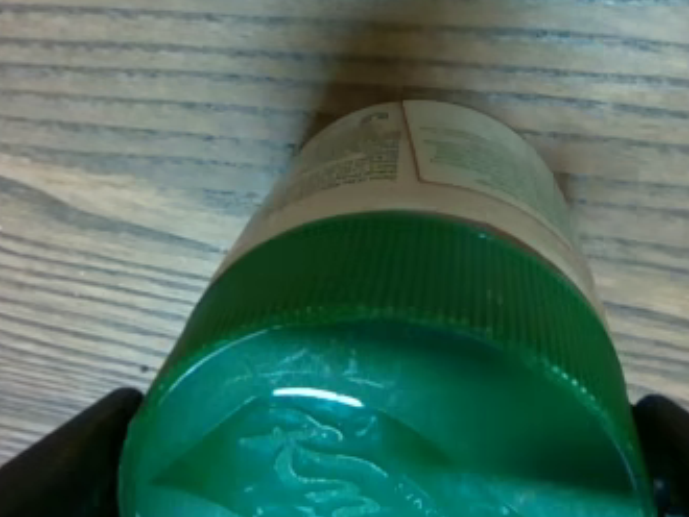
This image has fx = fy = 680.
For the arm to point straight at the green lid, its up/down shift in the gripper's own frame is 0.019 meters up.
